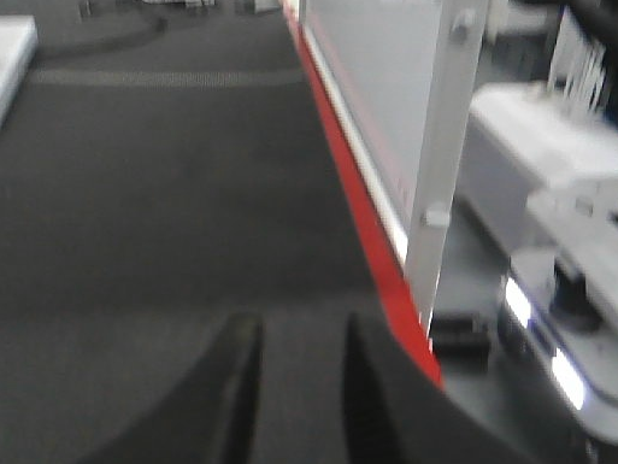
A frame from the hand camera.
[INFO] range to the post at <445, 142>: 56cm.
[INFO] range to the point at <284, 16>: 170cm.
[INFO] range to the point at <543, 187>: 165cm.
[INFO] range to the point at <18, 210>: 76cm.
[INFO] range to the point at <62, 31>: 149cm.
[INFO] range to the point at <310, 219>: 76cm.
